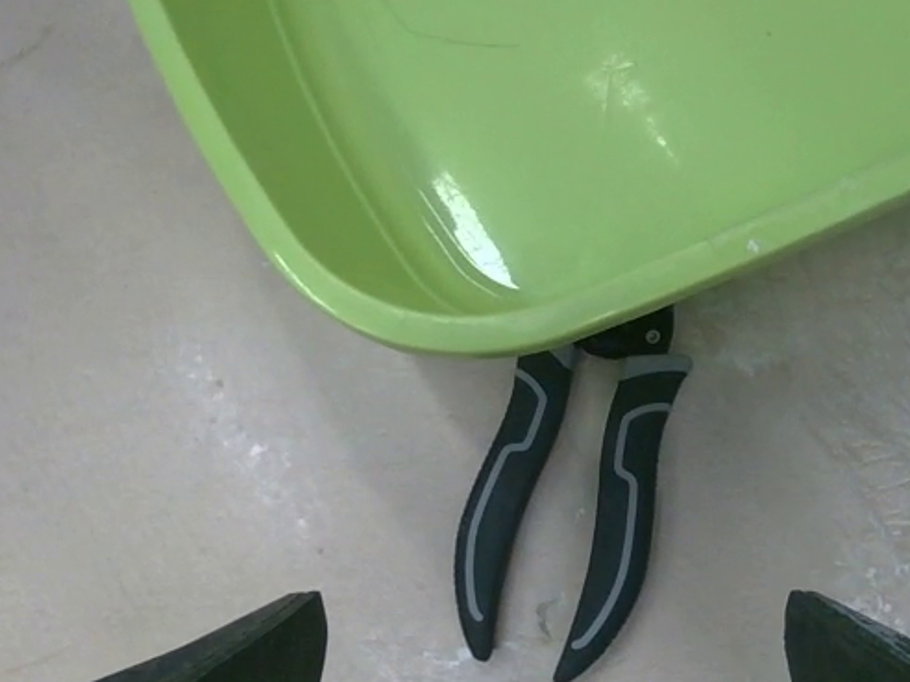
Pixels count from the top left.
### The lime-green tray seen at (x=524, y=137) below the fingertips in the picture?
No.

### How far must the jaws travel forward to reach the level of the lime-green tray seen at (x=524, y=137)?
Around 6.8 in forward.

